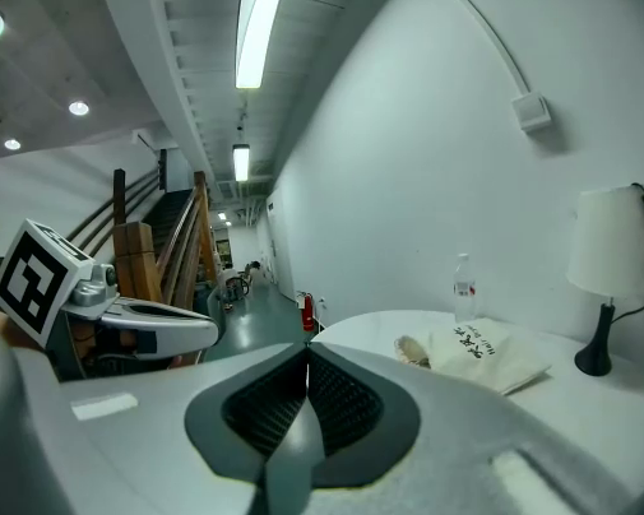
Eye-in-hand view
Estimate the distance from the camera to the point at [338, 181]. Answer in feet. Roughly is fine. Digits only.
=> 4
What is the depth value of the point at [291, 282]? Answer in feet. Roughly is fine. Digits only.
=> 11
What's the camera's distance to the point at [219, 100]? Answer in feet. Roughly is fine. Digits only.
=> 5
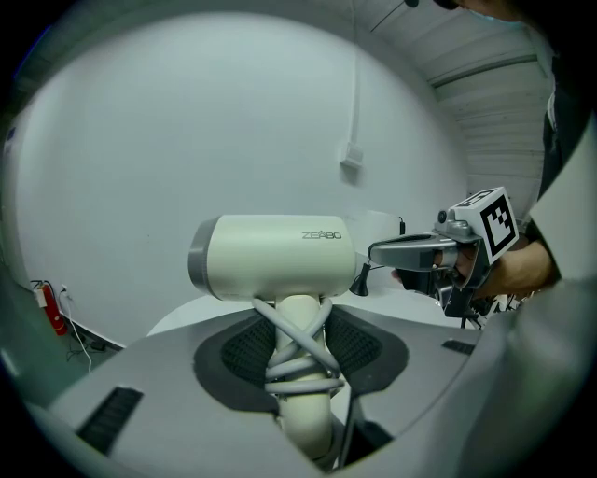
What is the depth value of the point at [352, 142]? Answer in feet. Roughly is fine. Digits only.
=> 2
